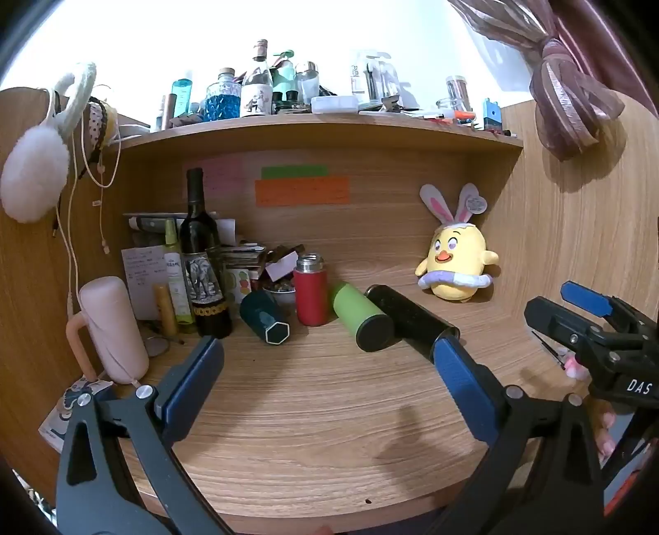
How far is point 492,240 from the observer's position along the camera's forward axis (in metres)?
0.503

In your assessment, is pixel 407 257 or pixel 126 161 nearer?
pixel 126 161

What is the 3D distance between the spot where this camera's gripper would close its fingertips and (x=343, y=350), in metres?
0.281

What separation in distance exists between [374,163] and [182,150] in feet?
1.370

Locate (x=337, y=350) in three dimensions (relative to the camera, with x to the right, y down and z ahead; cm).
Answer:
(1.3, 13.4, 39.2)

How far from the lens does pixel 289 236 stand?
0.577 meters

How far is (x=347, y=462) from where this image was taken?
7.69 inches

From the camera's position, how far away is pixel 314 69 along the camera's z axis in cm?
37.4

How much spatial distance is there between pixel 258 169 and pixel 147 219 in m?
0.265

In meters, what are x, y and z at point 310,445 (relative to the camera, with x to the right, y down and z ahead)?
(-0.020, 0.187, 0.218)

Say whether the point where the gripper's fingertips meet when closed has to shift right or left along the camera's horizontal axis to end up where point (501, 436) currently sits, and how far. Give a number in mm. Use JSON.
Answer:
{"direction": "right", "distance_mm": 46}

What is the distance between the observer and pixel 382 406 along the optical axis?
0.269 meters

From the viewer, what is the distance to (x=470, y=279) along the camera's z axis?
1.492 ft

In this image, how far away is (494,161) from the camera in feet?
1.477

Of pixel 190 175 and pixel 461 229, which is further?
pixel 461 229

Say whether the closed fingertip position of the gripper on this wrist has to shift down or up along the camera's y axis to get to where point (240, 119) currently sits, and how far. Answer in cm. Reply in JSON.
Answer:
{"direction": "up", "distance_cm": 24.1}

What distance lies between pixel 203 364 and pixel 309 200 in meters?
0.510

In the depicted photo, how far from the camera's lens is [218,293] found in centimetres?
39.8

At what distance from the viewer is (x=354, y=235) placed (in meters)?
0.596

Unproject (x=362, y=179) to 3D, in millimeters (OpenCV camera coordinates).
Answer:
(76, -204, 558)

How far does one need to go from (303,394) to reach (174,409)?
265mm

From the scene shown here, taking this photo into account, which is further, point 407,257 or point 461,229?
point 407,257

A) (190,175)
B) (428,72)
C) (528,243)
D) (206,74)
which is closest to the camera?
(190,175)

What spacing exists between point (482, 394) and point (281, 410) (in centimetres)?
26.6

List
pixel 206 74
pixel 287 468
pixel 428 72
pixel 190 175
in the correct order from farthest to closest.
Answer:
1. pixel 428 72
2. pixel 206 74
3. pixel 190 175
4. pixel 287 468

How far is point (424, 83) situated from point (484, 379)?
721mm

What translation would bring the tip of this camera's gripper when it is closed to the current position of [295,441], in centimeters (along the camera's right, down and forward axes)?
(-3.7, 15.3, 9.2)
